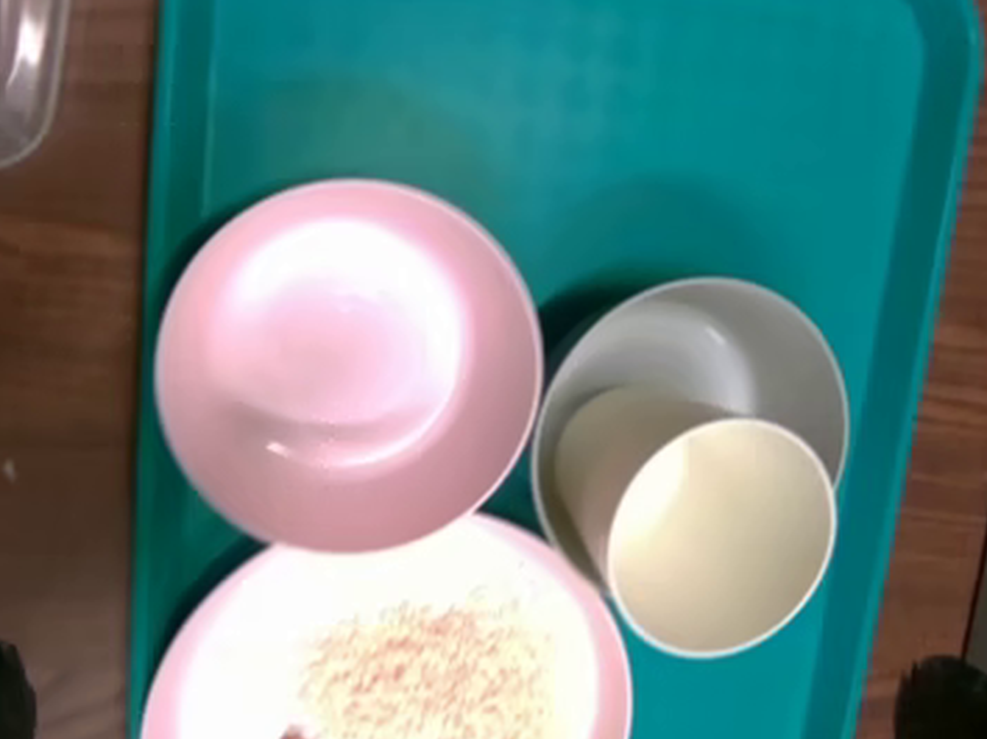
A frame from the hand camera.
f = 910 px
tcp to the metal bowl @ (692, 347) along the approach axis, how far
1: 14.7 centimetres
2: 24.1 centimetres
3: 5.5 centimetres
4: 9.0 centimetres
Answer:
2
can u tell if the white cup @ (717, 536) is left or right of gripper
1: left
2: right
Answer:
2
Relative to my fingertips, how far to the side is the metal bowl @ (692, 347)?
1: 8.5 centimetres to the right
2: 8.5 centimetres to the left
Answer:
1
